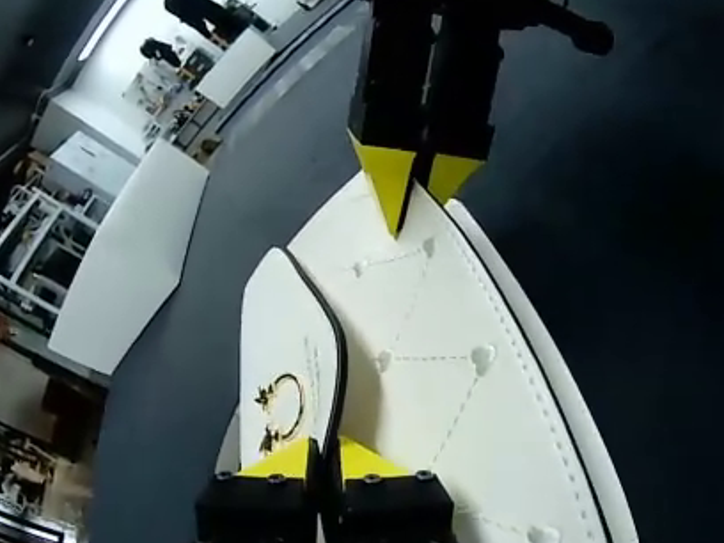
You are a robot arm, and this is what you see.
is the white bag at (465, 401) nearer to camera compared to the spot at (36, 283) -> Yep
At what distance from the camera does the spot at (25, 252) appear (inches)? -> 98.3 in
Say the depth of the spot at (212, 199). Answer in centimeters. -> 63.0 cm
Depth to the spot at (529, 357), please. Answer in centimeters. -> 8.8 cm
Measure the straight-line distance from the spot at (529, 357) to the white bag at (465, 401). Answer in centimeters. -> 2.3 cm
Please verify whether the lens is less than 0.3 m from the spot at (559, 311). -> Yep
